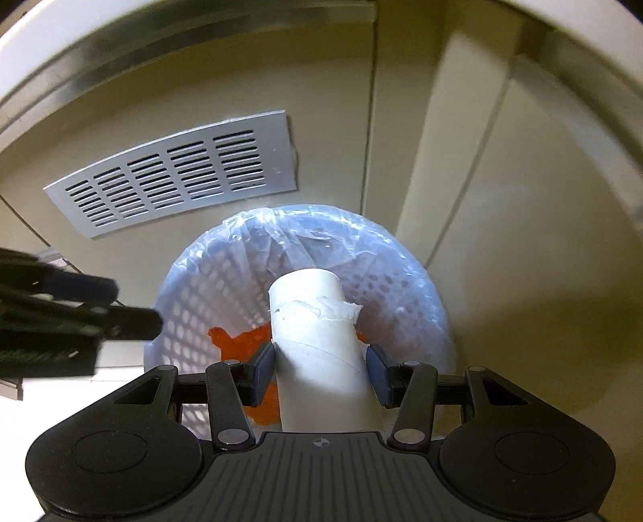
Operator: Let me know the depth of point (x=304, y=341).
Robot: ~5.4 inches.
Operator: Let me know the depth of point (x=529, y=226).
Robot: ~4.3 inches.
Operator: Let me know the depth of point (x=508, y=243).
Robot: ~5.1 inches.
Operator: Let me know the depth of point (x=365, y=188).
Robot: ~10.1 inches.
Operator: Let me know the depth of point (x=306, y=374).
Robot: ~5.0 inches.
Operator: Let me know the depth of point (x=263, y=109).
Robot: ~7.0 inches.
